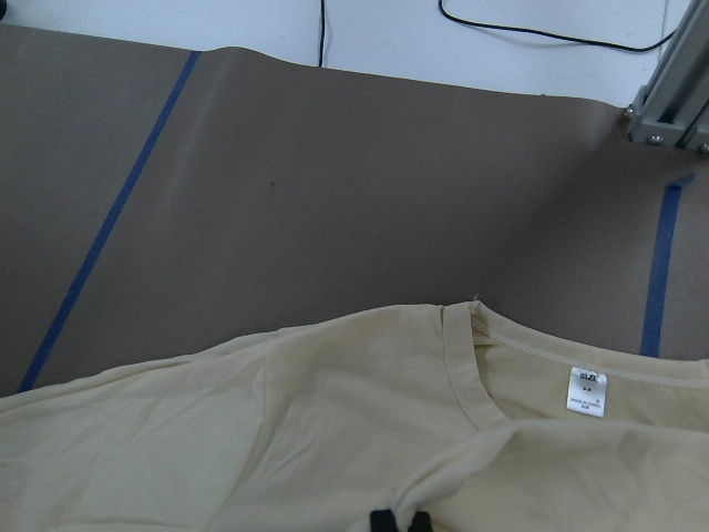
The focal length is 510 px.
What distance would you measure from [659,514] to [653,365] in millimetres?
83

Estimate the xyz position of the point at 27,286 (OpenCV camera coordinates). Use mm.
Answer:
(-258, 17, 400)

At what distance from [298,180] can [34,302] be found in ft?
0.73

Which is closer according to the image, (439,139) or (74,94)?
(439,139)

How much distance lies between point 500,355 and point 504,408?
33 millimetres

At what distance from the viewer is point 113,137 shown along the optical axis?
44.4 cm

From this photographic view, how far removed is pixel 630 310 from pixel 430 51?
364mm

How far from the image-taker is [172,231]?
399 millimetres

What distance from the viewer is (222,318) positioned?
365 millimetres

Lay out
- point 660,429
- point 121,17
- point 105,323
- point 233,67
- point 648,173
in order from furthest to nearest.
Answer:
point 121,17, point 233,67, point 105,323, point 648,173, point 660,429

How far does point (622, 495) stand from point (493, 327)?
0.12 m

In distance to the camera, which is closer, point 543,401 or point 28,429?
point 543,401

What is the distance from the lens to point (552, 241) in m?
0.35

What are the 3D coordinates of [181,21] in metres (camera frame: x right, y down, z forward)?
(-0.218, -0.303, 0.639)

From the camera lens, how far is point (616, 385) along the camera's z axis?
0.31 meters

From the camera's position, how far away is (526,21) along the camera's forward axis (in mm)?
553

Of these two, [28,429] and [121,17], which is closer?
[28,429]

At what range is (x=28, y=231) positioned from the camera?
1.380 ft

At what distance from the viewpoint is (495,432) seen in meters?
0.29

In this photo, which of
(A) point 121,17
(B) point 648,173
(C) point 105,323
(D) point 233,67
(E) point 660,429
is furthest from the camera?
(A) point 121,17

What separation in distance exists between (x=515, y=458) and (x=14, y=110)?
0.52 metres

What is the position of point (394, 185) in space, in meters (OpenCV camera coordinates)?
(0.029, -0.059, 0.382)

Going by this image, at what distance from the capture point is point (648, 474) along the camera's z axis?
28.6 centimetres
